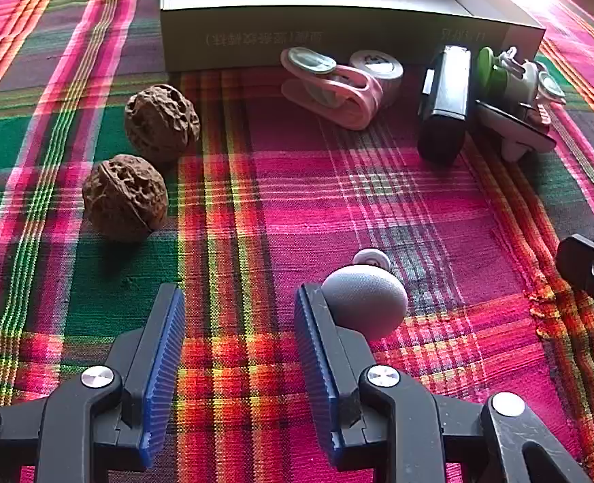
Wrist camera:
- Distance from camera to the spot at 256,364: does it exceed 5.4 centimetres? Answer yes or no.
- Yes.
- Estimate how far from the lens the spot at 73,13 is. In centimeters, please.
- 23.4 centimetres.
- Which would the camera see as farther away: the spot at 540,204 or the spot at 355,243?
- The spot at 540,204.
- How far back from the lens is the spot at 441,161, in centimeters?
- 17.7 centimetres.
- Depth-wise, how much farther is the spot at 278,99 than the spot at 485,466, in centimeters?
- 12.4 centimetres.
